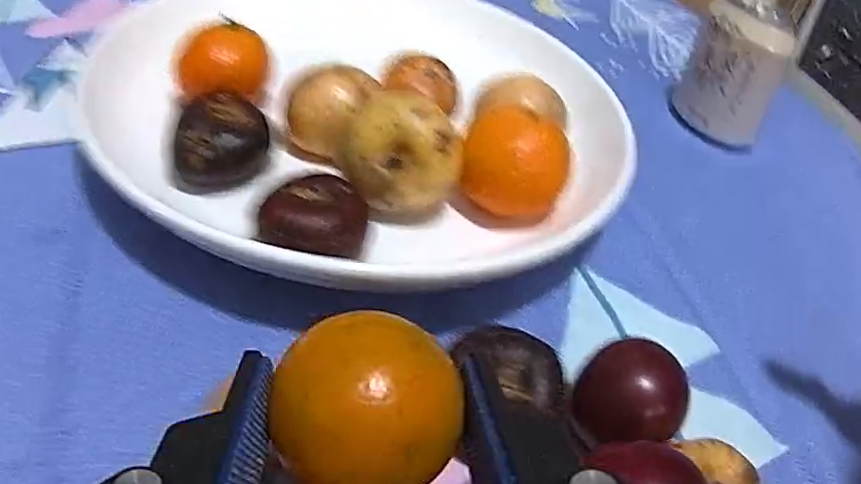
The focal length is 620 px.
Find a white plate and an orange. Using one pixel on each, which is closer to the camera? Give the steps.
White plate: at (313, 16), depth ≈ 35.4 cm
Orange: at (363, 419), depth ≈ 10.0 cm
Comparison: 10.0 < 35.4
Closer: orange
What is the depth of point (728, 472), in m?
0.148
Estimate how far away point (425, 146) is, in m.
0.214
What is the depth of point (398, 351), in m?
0.107
